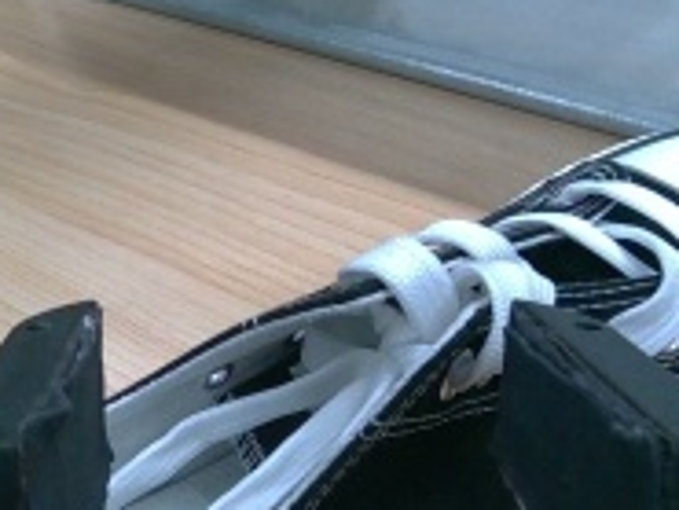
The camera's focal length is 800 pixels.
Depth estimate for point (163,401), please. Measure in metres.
0.155m.
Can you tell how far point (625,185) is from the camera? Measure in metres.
0.202m.
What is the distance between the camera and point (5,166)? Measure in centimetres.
30.9cm.
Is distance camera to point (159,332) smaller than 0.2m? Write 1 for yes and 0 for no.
0
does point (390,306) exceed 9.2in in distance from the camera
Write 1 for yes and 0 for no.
0
